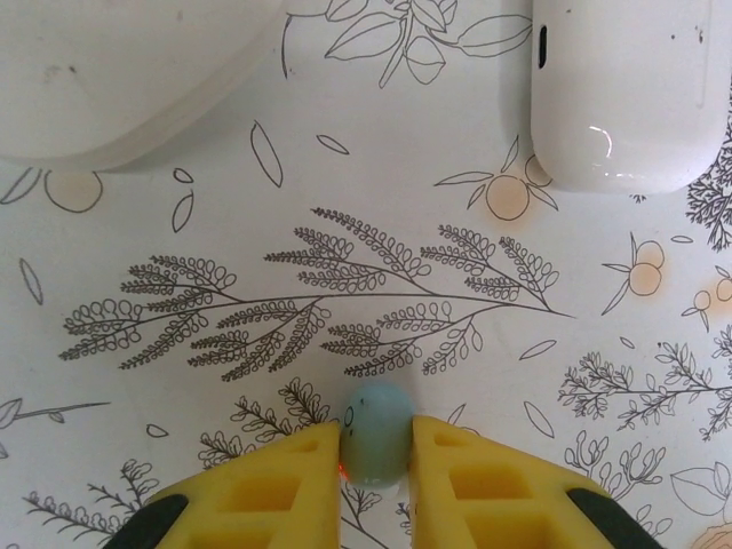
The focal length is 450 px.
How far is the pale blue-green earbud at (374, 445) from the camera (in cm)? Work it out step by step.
Actual span ≈ 2.1 cm
Opposite edges: (369, 486), (382, 383)
Span in pixels = sqrt((382 - 369)^2 + (486 - 383)^2) = 104 px
Depth = focal length * actual span / span in pixels = 450 * 2.1 / 104 = 9.1 cm
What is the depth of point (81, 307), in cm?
8.2
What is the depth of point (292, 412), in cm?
9.5
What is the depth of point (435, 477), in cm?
6.7
